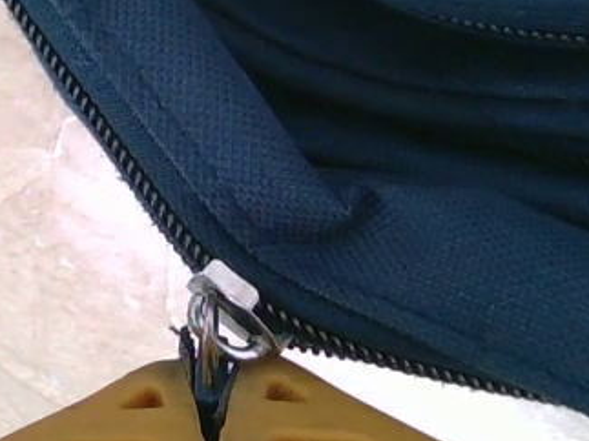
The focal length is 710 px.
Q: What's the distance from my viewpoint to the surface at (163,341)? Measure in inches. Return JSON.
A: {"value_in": 8.2}
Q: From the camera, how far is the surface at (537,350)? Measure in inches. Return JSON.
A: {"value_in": 3.7}
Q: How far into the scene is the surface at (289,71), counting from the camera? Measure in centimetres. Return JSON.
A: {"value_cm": 14.5}
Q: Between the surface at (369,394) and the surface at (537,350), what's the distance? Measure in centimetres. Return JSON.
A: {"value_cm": 10.0}
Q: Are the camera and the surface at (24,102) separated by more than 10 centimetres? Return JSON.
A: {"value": true}
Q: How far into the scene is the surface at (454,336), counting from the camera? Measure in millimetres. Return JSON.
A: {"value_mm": 92}
